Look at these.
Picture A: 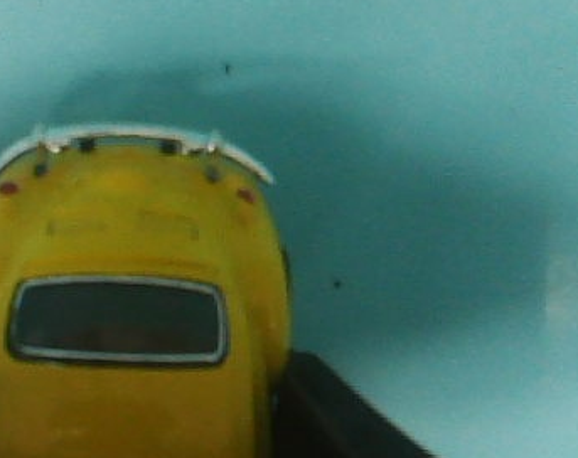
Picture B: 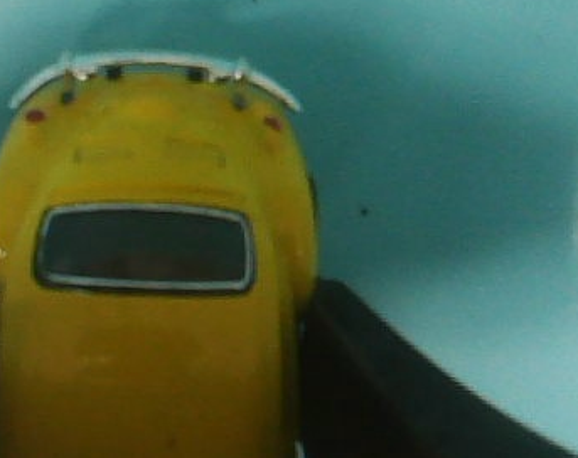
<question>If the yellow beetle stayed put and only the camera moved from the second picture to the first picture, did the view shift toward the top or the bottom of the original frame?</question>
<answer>the top</answer>
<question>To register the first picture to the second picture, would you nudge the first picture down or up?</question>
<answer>up</answer>
